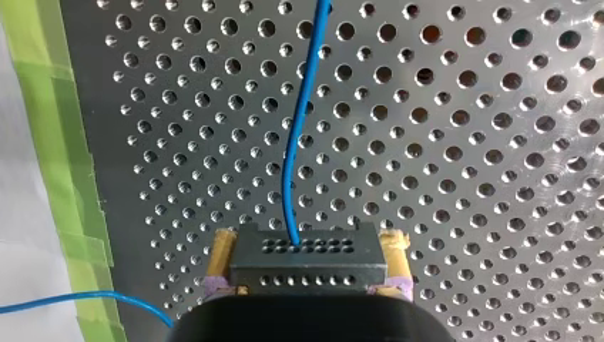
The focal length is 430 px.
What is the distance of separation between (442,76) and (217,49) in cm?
11.8

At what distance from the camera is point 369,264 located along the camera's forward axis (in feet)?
0.386

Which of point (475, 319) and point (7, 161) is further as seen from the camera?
point (7, 161)

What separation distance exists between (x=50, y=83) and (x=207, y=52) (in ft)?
0.351

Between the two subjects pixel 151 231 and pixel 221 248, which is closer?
pixel 221 248

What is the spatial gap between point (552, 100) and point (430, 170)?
0.067 meters

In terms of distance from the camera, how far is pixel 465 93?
0.214m

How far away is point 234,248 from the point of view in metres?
0.129

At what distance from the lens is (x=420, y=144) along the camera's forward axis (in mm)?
231

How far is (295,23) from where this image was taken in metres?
0.214

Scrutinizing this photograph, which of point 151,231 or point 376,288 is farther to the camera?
point 151,231

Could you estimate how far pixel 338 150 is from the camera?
0.800 feet

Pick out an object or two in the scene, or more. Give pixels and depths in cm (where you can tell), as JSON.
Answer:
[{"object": "blue cable", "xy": [294, 143]}, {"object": "black connector", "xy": [309, 260], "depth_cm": 12.0}]

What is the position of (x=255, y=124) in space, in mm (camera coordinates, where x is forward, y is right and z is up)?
(247, -28, 34)

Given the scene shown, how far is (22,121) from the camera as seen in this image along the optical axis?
28.1 centimetres

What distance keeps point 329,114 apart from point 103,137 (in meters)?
0.146

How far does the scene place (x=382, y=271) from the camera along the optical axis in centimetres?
11.8

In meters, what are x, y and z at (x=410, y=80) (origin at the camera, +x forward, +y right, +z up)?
(0.216, 0.054, 0.052)
